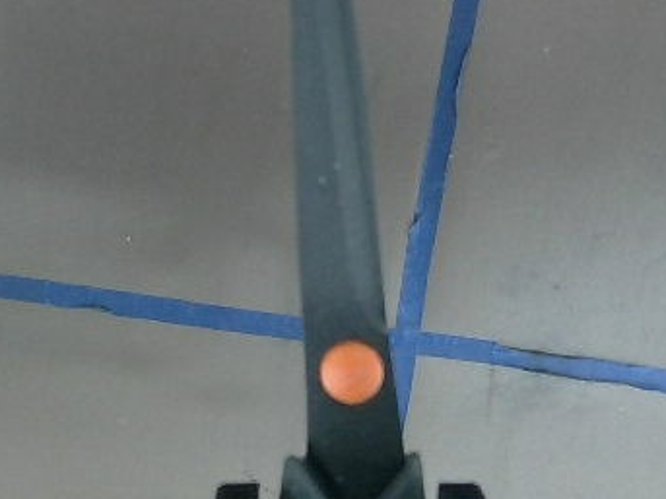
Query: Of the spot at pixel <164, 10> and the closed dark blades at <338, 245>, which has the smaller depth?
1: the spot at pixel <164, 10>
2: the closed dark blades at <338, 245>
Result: 2
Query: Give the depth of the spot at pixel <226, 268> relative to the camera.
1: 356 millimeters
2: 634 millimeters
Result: 1
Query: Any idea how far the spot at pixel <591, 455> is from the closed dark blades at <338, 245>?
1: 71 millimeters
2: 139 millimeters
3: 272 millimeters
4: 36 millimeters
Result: 3
